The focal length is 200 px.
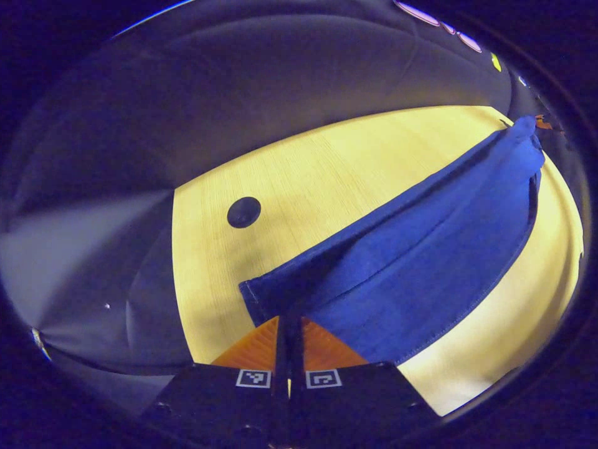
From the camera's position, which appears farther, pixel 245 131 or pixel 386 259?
pixel 245 131

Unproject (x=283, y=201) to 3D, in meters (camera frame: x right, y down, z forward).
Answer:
(-0.022, -0.039, 0.290)

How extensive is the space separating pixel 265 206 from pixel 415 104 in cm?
46.5

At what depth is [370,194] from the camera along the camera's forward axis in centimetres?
26.9

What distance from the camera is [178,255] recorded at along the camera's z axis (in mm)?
285

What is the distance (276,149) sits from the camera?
13.78 inches

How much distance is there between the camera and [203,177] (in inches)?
13.79

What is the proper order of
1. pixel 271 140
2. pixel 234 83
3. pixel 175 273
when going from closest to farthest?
pixel 234 83
pixel 175 273
pixel 271 140

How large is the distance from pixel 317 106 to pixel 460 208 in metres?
0.302

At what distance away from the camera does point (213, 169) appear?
35.5cm

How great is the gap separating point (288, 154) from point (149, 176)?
0.262 m

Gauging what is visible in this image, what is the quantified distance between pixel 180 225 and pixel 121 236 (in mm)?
159

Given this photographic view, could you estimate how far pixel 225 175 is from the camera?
0.342 metres

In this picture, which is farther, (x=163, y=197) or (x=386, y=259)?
(x=163, y=197)

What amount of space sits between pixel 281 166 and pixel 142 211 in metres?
0.302

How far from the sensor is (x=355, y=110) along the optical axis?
33.2 centimetres

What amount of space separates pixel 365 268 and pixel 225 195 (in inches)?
10.08

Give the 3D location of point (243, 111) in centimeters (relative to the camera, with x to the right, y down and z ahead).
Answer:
(-8.2, -19.8, 25.2)

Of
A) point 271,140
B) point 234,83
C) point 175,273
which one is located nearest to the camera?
point 234,83

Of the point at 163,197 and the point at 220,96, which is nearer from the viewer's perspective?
the point at 220,96

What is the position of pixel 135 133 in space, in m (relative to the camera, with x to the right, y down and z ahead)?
(-0.227, -0.149, 0.179)

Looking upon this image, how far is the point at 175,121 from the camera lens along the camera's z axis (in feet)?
0.679

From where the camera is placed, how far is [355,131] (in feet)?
1.125
